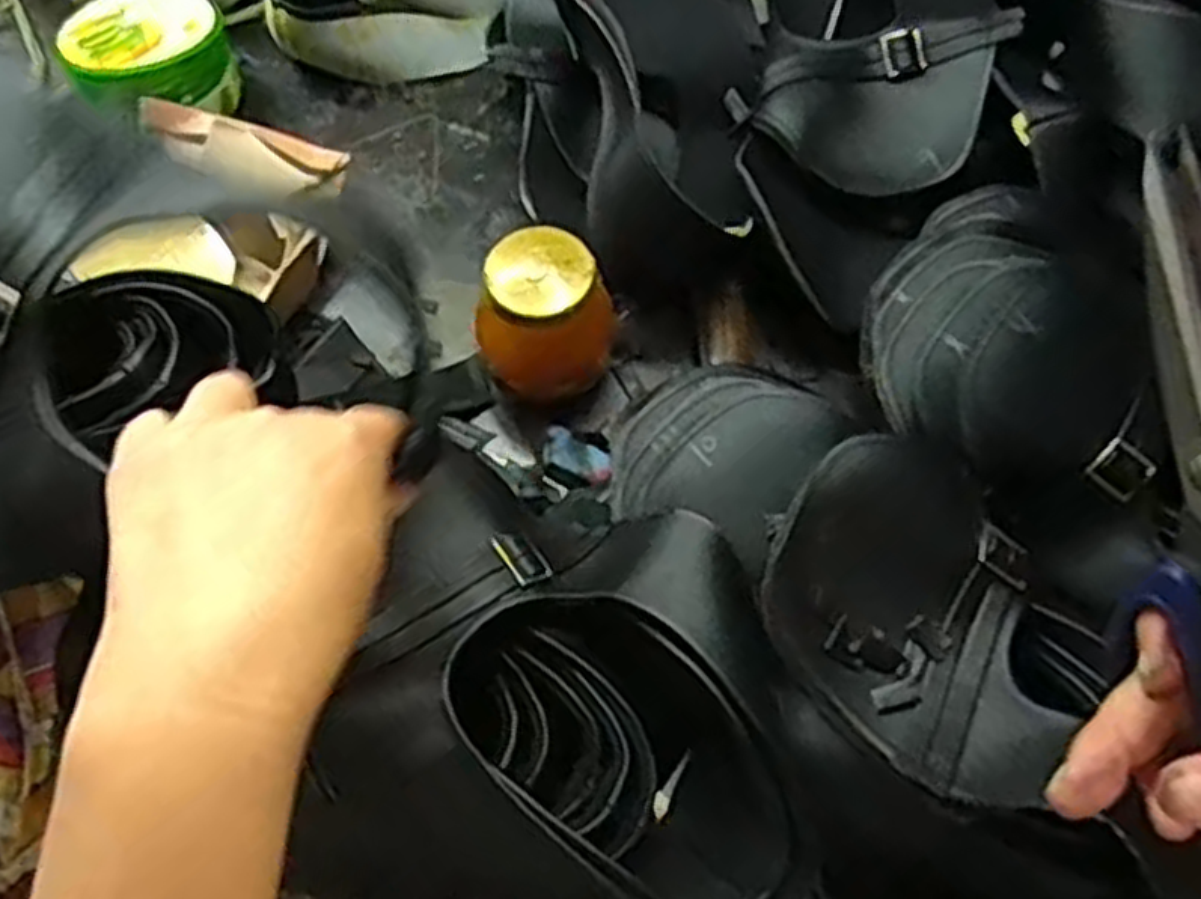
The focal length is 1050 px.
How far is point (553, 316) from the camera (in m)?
0.518
